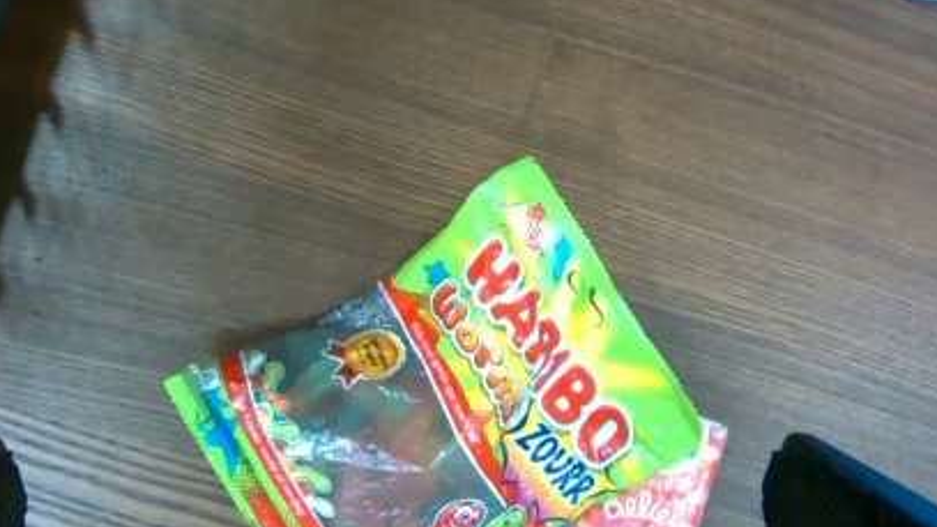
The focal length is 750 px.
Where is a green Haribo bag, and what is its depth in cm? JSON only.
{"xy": [454, 385], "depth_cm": 28.4}
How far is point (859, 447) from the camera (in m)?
0.35
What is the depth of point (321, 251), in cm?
32.0
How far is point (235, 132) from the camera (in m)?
0.32
